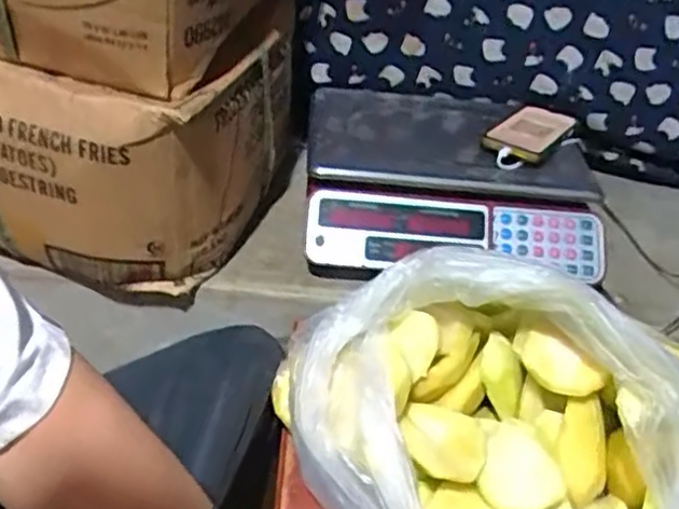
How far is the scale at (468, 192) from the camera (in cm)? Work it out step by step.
Edge pixels: (305, 192), (604, 200)
Real span ≈ 37.7 cm
Apparent span = √((604 − 305)² + (200 − 192)²) = 299 px
Focal length ≈ 690 px
Depth = focal length × real span ÷ apparent span = 690 × 37.7 ÷ 299 = 87.0 cm
